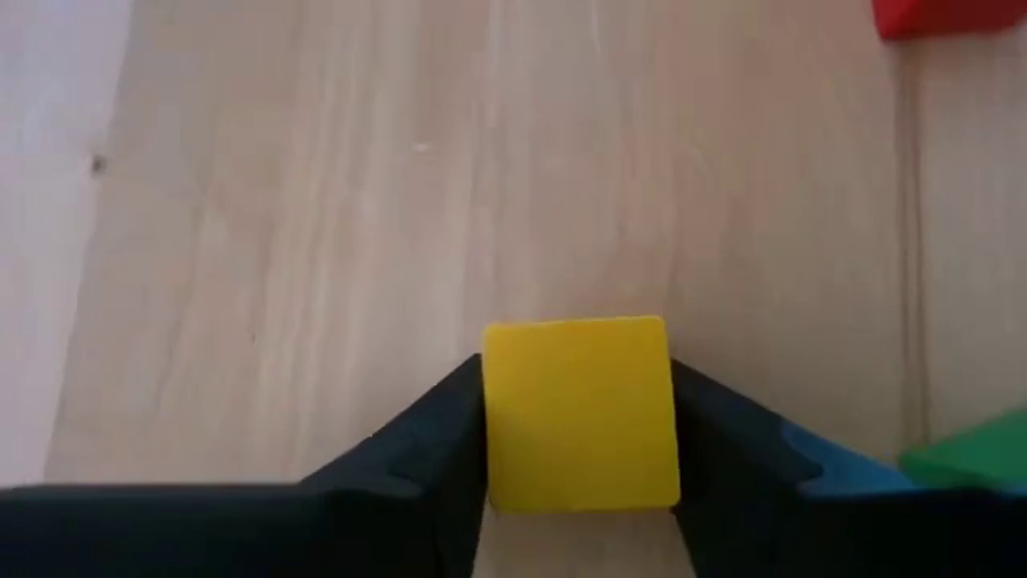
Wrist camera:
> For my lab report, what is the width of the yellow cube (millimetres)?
approx. 30 millimetres
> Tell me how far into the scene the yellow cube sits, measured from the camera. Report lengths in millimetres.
approx. 82 millimetres
